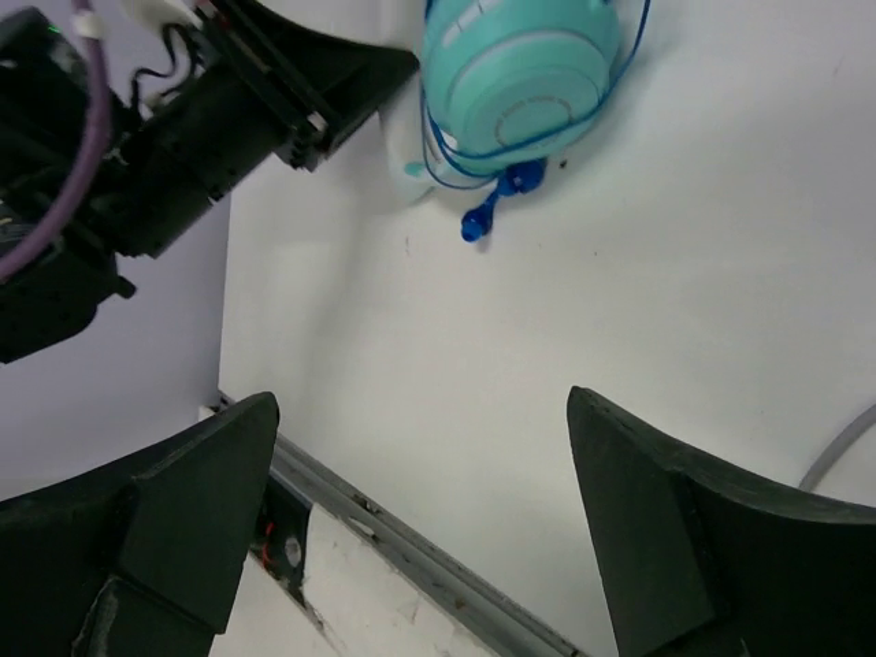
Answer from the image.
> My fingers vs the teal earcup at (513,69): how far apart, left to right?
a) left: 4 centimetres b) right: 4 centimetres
b) right: 4 centimetres
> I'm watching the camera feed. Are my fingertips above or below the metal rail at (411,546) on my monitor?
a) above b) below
a) above
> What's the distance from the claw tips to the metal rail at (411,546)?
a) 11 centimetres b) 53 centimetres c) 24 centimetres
c) 24 centimetres
